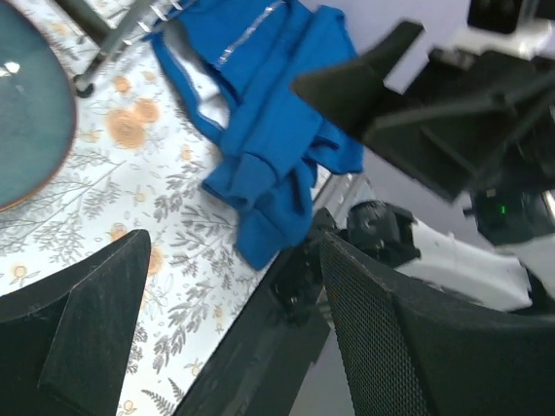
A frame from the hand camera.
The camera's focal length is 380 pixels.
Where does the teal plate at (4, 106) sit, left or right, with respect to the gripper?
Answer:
Left, as far as I can tell.
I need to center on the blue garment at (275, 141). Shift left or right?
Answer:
Right!
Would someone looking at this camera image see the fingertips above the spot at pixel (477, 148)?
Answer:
No.
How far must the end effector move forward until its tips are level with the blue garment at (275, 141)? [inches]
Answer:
Something like 10.3 in.
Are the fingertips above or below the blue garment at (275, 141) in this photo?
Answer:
In the photo, the fingertips are below the blue garment at (275, 141).
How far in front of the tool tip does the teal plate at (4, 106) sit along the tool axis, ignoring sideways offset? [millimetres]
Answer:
Looks like 174 mm.
